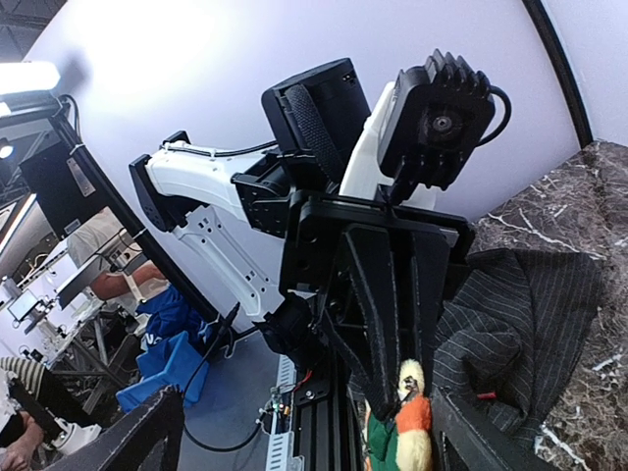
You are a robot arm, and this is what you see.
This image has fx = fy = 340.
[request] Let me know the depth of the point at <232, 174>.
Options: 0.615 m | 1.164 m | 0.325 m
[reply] 0.325 m
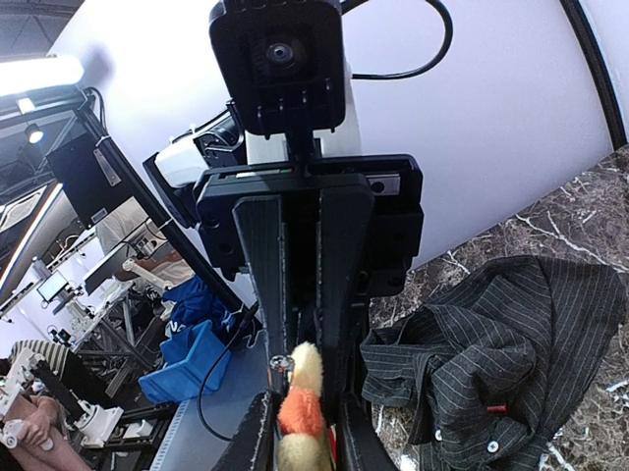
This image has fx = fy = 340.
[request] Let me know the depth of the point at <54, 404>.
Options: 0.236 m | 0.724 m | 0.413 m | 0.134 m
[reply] 0.724 m
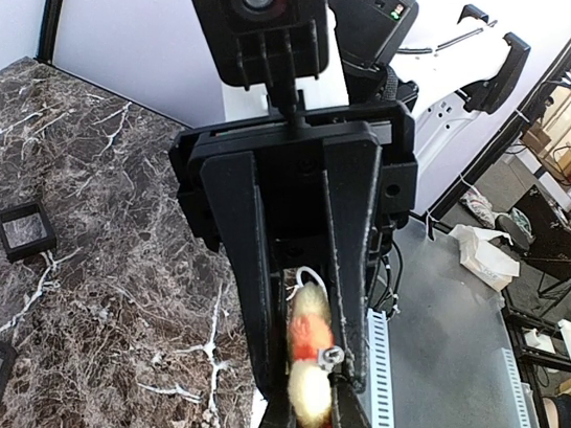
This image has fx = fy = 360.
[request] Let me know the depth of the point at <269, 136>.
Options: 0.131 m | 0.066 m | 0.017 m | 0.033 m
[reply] 0.131 m
